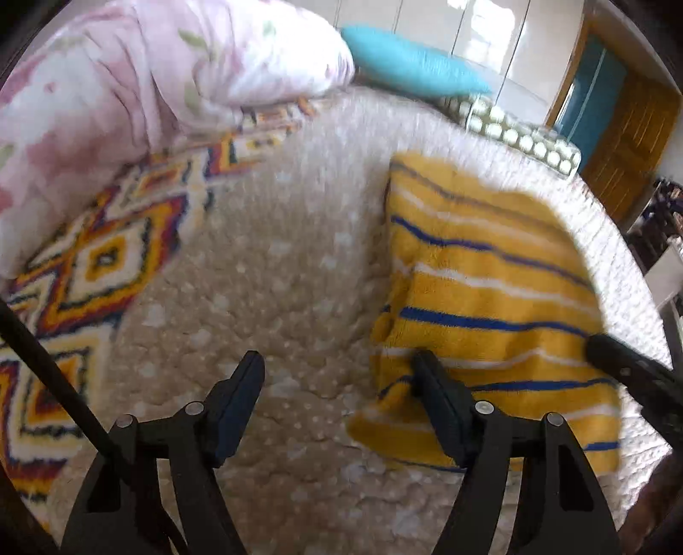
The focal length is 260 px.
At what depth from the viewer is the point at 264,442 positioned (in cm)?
10.9

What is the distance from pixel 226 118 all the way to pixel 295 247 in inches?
10.56

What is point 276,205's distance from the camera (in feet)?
0.684

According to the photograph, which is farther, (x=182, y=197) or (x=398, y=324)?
(x=182, y=197)

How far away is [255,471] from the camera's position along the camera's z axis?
98 mm

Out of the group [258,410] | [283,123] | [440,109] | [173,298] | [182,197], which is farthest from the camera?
[440,109]

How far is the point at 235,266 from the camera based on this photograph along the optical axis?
0.546ft

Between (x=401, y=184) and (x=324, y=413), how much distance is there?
0.528ft

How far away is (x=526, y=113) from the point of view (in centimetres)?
129.9

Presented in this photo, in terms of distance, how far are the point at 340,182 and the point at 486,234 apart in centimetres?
15.0

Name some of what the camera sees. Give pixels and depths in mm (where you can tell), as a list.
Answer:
- beige dotted quilt (278, 278): 166 mm
- bright diamond-patterned blanket (98, 256)
- yellow fleece garment (491, 299): 120 mm
- wooden door (628, 145)

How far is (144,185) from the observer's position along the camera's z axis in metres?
0.218

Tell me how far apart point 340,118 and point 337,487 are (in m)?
0.473

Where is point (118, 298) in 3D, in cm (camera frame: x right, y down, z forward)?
(-16.2, 0.9, 14.2)

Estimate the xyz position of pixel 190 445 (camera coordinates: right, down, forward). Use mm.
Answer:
(-40, 42, 52)

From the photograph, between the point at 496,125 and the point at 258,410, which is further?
the point at 496,125

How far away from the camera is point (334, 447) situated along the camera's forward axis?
0.370ft

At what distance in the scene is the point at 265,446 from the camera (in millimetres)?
107
